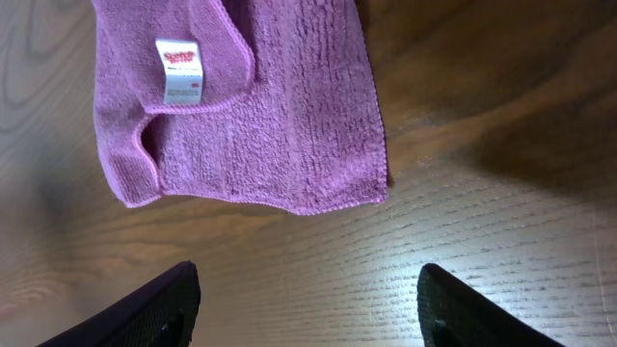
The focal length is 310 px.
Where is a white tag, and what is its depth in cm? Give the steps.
Pixel: (178, 52)
Endpoints: (176, 41), (186, 103)
Apparent size = sqrt((186 - 176)^2 + (103 - 41)^2) = 63 px
Actual size ≈ 3.2 cm
Distance = focal length * actual size / apparent size = 310 * 3.2 / 63 = 15.7 cm
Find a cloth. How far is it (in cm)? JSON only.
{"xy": [277, 144], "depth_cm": 16.8}
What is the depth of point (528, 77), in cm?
10.7
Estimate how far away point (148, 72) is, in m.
0.175
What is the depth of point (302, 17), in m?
0.133
